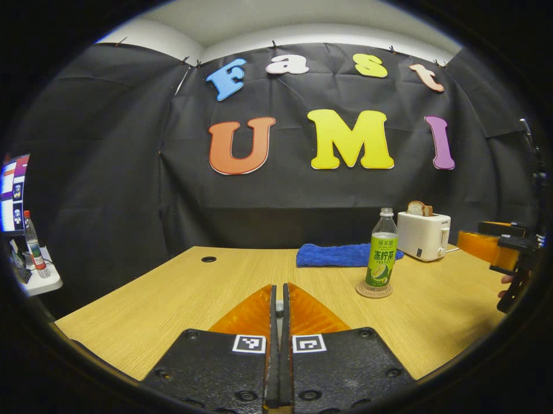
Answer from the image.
The distance between the camera and the point at (325, 199) comes out to 0.66 meters.
The distance between the camera and the point at (319, 221) comes out to 0.67 meters.
The distance between the camera and the point at (419, 239) comes out to 0.43 meters.
The distance between the camera and the point at (256, 173) comes out to 0.73 meters.
The distance between the camera and the point at (229, 282) comes out to 0.42 meters.
The distance between the camera and the point at (231, 275) comes out to 0.47 meters.
Between the point at (229, 282) and the point at (325, 199), the distance is 0.46 meters.
Looking through the camera, the point at (151, 163) is about 0.72 meters away.
